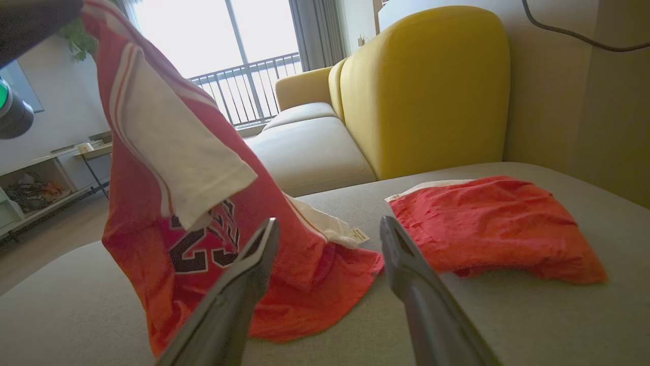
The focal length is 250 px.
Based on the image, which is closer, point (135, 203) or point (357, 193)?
point (135, 203)

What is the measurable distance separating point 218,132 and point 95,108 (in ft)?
12.73

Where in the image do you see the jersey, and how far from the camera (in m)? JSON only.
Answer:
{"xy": [193, 203], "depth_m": 0.180}

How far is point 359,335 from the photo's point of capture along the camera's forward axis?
220 mm

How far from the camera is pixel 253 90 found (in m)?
3.87

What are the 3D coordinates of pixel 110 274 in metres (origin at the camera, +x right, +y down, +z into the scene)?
(-0.337, 0.111, 0.384)

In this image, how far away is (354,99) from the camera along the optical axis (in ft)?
3.17

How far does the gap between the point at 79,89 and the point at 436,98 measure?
3.83 meters

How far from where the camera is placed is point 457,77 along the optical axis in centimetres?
55.0

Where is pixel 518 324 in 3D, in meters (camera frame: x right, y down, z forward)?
(0.160, 0.100, 0.202)

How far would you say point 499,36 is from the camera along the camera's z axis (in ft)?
1.69

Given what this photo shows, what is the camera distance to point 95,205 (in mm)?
2220

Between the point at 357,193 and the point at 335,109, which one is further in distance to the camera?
the point at 335,109

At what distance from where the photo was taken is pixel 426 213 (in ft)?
0.94

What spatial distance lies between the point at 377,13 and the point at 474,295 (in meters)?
1.94

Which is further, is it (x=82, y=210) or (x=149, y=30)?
(x=149, y=30)

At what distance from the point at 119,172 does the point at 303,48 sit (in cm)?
388.1

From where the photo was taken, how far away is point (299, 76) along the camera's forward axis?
277.2cm
